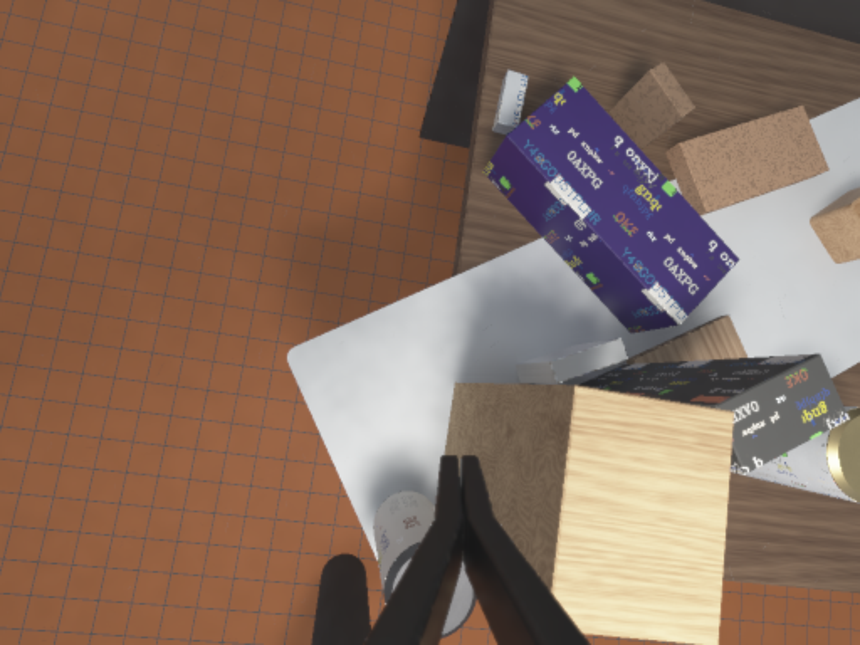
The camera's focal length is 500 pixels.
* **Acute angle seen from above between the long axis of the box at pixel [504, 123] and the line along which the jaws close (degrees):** 79°
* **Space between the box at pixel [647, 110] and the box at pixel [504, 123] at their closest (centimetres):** 8.8 cm
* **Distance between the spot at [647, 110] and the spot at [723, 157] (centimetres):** 9.3 cm
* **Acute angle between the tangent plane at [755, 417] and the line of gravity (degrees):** 90°
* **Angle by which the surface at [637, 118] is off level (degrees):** 90°
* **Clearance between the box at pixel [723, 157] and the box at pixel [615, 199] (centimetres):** 4.8 cm
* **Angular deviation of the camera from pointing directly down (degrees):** 11°
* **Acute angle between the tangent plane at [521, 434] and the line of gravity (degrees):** 0°
